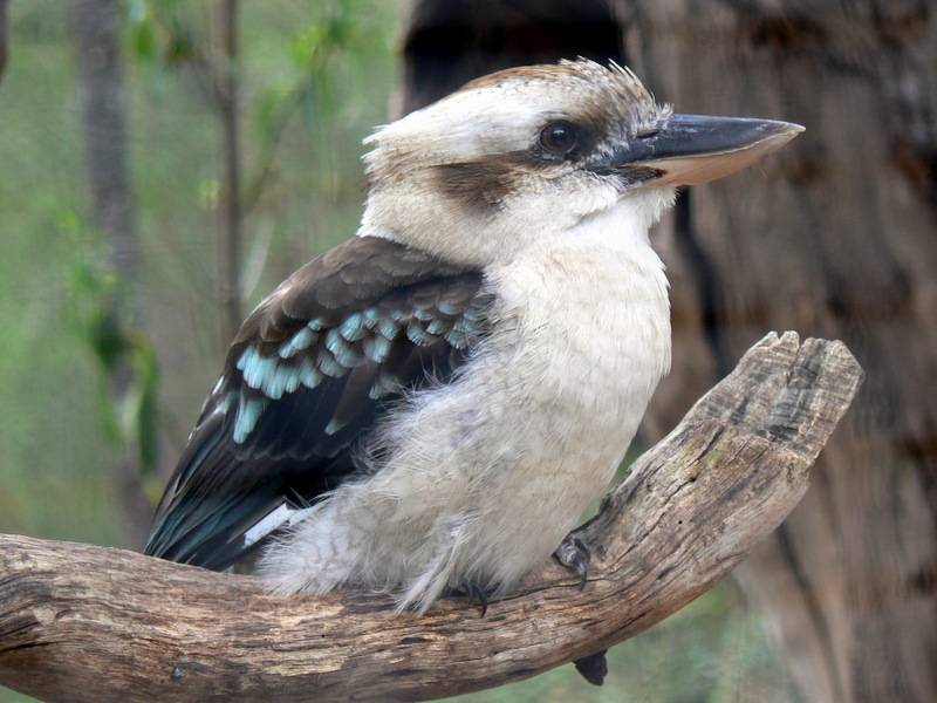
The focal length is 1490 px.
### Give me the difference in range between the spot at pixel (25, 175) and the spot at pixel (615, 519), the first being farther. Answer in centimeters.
approximately 19 cm

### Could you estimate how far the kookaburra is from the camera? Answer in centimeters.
approximately 53 cm

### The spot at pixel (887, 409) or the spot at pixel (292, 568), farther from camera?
the spot at pixel (887, 409)

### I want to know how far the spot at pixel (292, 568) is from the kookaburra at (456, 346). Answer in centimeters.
approximately 10 cm

